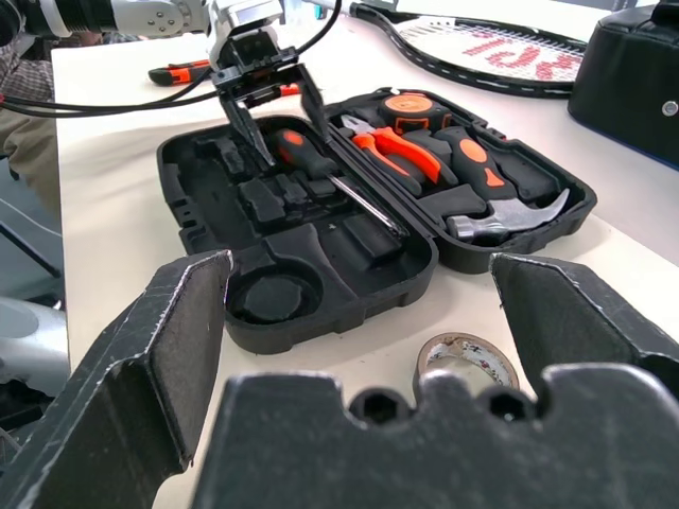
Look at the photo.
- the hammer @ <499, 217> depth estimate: 0.301 metres.
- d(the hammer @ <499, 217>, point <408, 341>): 0.119 metres.
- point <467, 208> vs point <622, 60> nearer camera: Point <467, 208>.
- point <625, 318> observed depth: 0.063 metres.
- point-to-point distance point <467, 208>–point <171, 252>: 0.220 metres.
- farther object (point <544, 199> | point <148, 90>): Point <148, 90>.
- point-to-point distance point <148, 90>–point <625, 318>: 0.599 metres.
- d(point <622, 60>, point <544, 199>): 0.200 metres.
